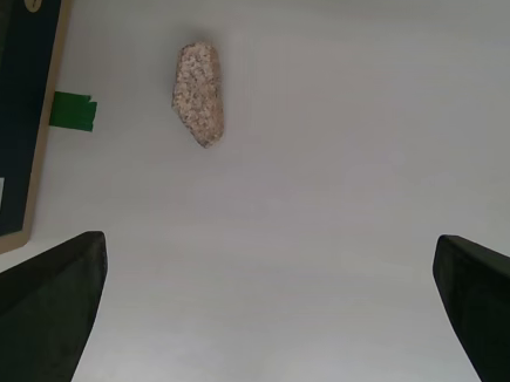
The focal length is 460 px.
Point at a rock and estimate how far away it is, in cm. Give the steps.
Location: (196, 100)
Endpoints: (193, 44), (200, 144)
Apparent span = √((200 - 193)² + (144 - 44)²) = 100 px
Physical span ≈ 6.7 cm
Depth = focal length × physical span / apparent span = 460 × 6.7 / 100 = 30.8 cm
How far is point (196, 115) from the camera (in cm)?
30.7
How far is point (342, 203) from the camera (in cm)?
32.9
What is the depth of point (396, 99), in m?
0.33
